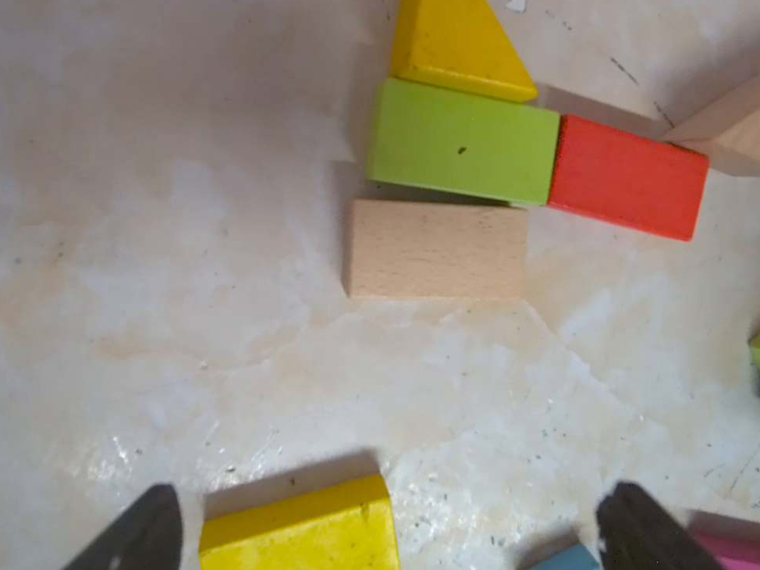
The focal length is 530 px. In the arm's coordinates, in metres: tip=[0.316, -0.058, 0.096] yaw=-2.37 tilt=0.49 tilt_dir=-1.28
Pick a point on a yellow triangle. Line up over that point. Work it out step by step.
Yellow triangle: pixel (448, 22)
Where the gripper would land: (329, 369)
Offset right in the picture ≈ 0.030 m
Offset up in the picture ≈ 0.099 m
Picture right, in the arm's axes = (cos(yaw), sin(yaw)) = (cos(-2.37), sin(-2.37)) = (-0.717, -0.697)
Picture up, in the arm's axes = (-sin(yaw), cos(yaw)) = (0.697, -0.717)
Move = offset right · picture right + offset up · picture up = 0.030 · (-0.717, -0.697) + 0.099 · (0.697, -0.717) = (0.047, -0.092) m
New position = tip + move = (0.316, -0.058) + (0.047, -0.092) = (0.363, -0.150) m
Distance to move = √(0.047² + (-0.092)²) = 0.103 m
Lined up before the move (within 0.02 m)? 0.103 ≥ 0.02, so no
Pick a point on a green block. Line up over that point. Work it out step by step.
Green block: pixel (460, 141)
Where the gripper would land: (329, 369)
Offset right in the picture ≈ 0.040 m
Offset up in the picture ≈ 0.070 m
Picture right, in the arm's axes = (cos(yaw), sin(yaw)) = (cos(-2.37), sin(-2.37)) = (-0.717, -0.697)
Picture up, in the arm's axes = (-sin(yaw), cos(yaw)) = (0.697, -0.717)
Move = offset right · picture right + offset up · picture up = 0.040 · (-0.717, -0.697) + 0.070 · (0.697, -0.717) = (0.020, -0.078) m
New position = tip + move = (0.316, -0.058) + (0.020, -0.078) = (0.336, -0.136) m
Distance to move = √(0.020² + (-0.078)²) = 0.081 m
Lined up before the move (within 0.02 m)? 0.081 ≥ 0.02, so no
